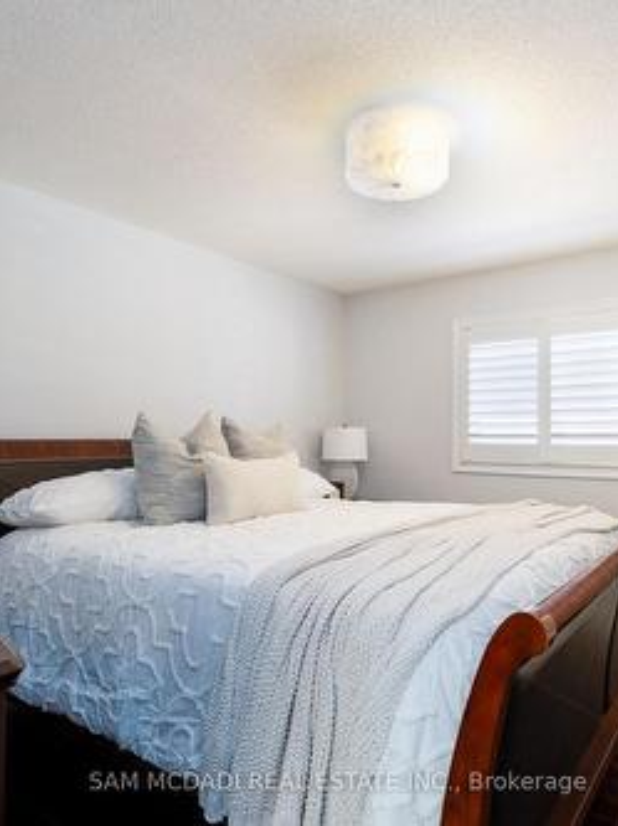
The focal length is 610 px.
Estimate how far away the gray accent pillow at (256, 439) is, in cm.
311.5
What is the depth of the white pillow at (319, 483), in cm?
347.6
